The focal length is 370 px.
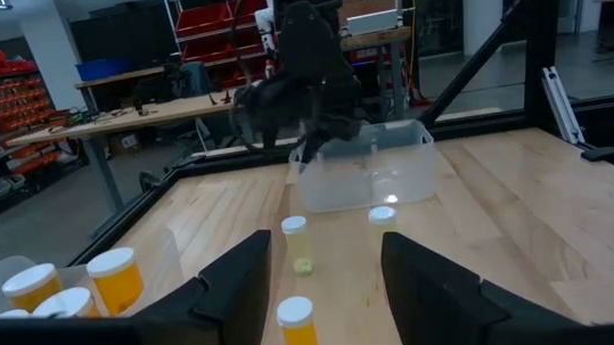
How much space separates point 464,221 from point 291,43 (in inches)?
11.43

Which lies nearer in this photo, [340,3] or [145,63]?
[340,3]

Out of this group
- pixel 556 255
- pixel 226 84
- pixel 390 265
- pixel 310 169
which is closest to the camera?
pixel 390 265

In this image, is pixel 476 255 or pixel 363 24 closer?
pixel 476 255

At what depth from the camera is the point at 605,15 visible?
4.783m

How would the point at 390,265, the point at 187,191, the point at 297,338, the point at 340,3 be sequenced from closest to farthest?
the point at 390,265 → the point at 297,338 → the point at 340,3 → the point at 187,191

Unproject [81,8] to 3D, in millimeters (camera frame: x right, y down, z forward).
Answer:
(-2797, -2033, 4559)

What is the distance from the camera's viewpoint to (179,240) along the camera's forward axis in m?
0.521

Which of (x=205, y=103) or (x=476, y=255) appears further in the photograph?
(x=205, y=103)

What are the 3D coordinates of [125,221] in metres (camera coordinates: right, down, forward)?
(-0.297, 0.080, 0.594)

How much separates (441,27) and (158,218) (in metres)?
5.150

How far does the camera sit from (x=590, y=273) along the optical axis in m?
0.331

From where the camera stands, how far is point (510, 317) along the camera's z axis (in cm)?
6.0

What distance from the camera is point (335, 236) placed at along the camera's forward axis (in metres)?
0.465

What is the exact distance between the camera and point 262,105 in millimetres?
485

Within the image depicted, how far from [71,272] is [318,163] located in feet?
1.079

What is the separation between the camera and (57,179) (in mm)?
4290

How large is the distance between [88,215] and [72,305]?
3.251 metres

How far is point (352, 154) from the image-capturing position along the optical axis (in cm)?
55.5

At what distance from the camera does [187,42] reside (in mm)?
3572

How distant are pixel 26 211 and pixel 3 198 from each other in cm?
42.7

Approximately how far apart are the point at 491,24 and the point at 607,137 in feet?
15.624

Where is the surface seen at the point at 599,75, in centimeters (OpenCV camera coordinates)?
(276.9, -91.5, 354.7)
